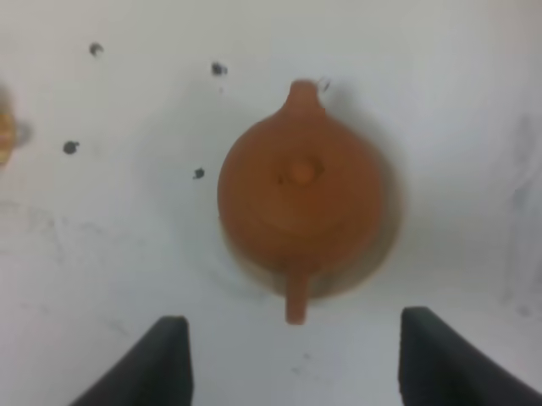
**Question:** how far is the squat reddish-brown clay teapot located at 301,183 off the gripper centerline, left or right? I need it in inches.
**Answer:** Right by 0.4 inches.

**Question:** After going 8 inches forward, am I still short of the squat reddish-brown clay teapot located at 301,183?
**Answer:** No.

